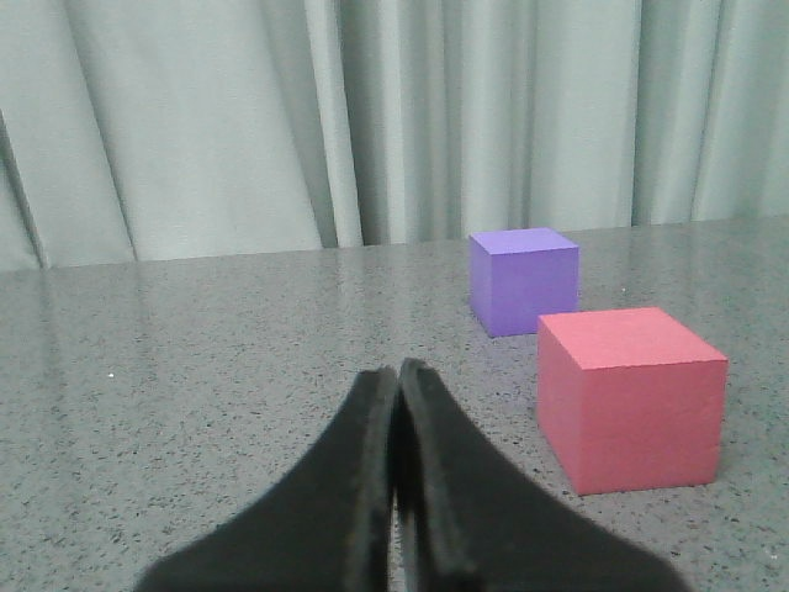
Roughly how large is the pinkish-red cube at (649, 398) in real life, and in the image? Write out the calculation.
Real size ≈ 8.3 cm
Opposite edges: (538, 406), (724, 393)
Apparent size = √((724 − 538)² + (406 − 393)²) = 186 px
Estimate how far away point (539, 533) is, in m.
0.062
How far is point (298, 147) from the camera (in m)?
0.642
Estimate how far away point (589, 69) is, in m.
0.636
